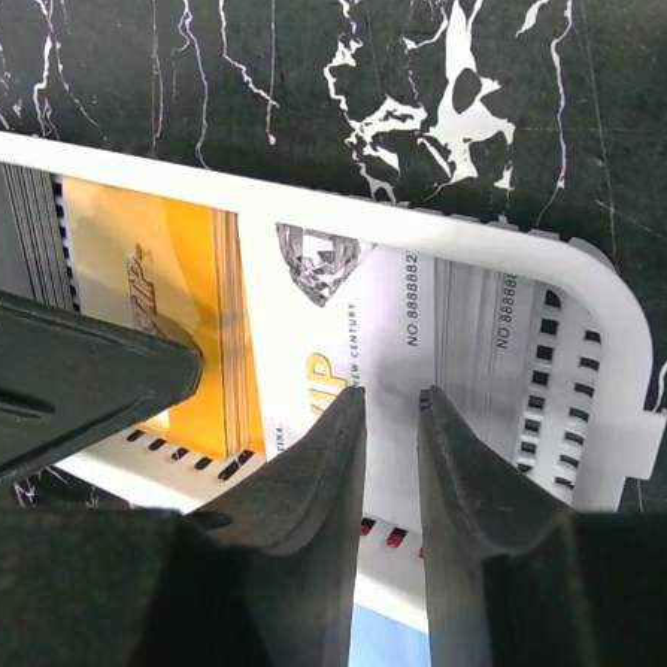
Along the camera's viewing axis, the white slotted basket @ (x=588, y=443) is 0.13 meters out.
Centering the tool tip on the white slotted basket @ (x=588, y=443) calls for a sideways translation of 0.04 meters right.
